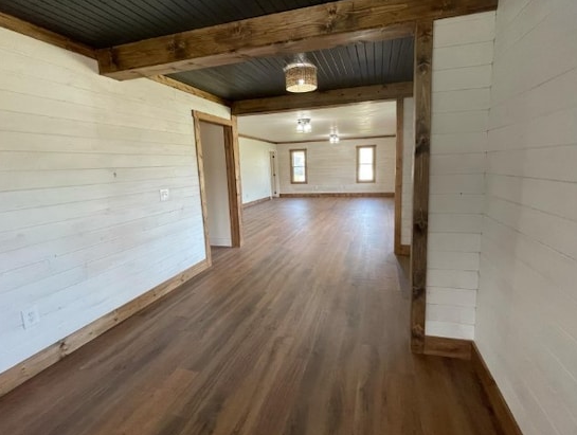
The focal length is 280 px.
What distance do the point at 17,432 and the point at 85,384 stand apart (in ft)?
1.11

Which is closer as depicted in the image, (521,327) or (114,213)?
(521,327)

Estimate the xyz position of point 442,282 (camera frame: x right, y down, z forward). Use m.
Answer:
(1.03, 0.42, 1.83)

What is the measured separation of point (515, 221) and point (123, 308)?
3.05 meters

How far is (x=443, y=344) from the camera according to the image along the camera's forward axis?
6.27 ft

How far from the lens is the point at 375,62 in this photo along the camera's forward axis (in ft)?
8.90

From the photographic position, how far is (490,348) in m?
1.60

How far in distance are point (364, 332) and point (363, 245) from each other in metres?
2.34

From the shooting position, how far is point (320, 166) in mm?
10532

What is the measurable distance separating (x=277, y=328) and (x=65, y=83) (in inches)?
98.2

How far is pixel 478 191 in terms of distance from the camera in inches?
64.9

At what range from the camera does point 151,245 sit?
2990 millimetres

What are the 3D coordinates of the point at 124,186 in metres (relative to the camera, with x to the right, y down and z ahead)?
(-1.49, -0.29, 2.63)

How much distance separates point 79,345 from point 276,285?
1748mm

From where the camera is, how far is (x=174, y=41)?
204cm

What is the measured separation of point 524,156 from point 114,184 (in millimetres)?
2920

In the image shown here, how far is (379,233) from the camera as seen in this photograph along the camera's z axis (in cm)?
509

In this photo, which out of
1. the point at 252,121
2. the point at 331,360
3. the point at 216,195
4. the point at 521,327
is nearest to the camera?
the point at 521,327

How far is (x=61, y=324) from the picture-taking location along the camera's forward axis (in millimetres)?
2215

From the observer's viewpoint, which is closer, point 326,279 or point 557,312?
point 557,312

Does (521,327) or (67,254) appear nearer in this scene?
(521,327)

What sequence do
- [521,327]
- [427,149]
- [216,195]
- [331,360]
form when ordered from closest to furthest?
[521,327]
[427,149]
[331,360]
[216,195]

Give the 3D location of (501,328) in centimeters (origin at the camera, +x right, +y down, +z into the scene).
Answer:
(114, 59, 147)
